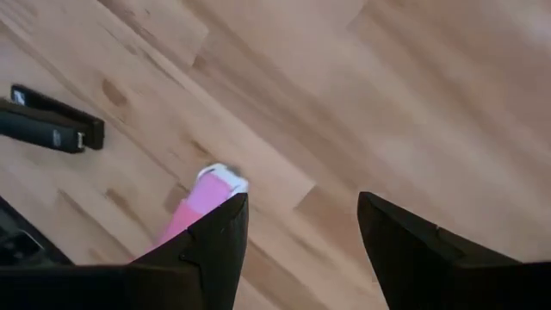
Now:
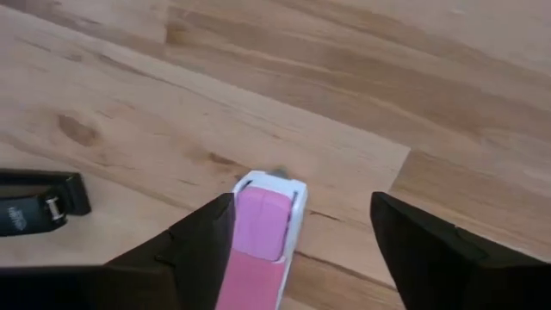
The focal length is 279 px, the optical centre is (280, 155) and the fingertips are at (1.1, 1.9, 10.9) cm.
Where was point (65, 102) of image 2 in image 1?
[113, 73]
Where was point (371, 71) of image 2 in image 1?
[305, 131]
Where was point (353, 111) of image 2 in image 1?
[288, 149]
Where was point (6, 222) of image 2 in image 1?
[48, 137]
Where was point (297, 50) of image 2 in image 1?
[267, 103]
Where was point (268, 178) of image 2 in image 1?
[225, 171]
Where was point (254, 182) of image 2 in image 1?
[215, 171]
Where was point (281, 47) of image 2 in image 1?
[259, 98]
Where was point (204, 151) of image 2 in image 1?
[191, 139]
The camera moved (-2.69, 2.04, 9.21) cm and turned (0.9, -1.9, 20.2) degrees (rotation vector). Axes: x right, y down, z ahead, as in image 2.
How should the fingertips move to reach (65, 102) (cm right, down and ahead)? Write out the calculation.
Same point in image 1: (113, 73)
Lens distortion: small
Without the rotation = (113, 73) rotated by (-0.9, 1.9, -20.2) degrees = (109, 139)
Shift in x = 109 - 65 = 44 px
Pixels from centre = 109 - 280 = -171 px
Depth = (focal length * move right - pixels from centre * move ahead) / shift = (279 * (-2.69) - (-171) * 9.21) / 44 = (-750.51 - (-1574.91)) / 44 = 824.4 / 44 = 18.7 cm
Right of the camera: about -14.6 cm
Down from the camera: about -3.6 cm
Offset = (right, down, depth) - fingertips = (-14.6, -3.6, 18.7) - (1.1, 1.9, 10.9) = (-15.7, -5.5, 7.8) cm
Between the fingers? no
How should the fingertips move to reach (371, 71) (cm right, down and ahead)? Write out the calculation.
Same point in image 1: (305, 131)
Lens distortion: small
Without the rotation = (305, 131) rotated by (-0.9, 1.9, -20.2) degrees = (305, 126)
Shift in x = 305 - 371 = -66 px
Pixels from centre = 305 - 280 = 25 px
Depth = (focal length * move right - pixels from centre * move ahead) / shift = (279 * (-2.69) - 25 * 9.21) / (-66) = (-750.51 - 230.25) / (-66) = -980.76 / (-66) = 14.9 cm
Right of the camera = (x - centre x) * depth / focal length = (371 - 280) * 14.9 / 279 = 4.9 cm
Down from the camera = (y - centre y) * depth / focal length = (71 - 155) * 14.9 / 279 = -4.5 cm
Offset = (right, down, depth) - fingertips = (4.9, -4.5, 14.9) - (1.1, 1.9, 10.9) = (3.8, -6.4, 4.0) cm
Between the fingers? no
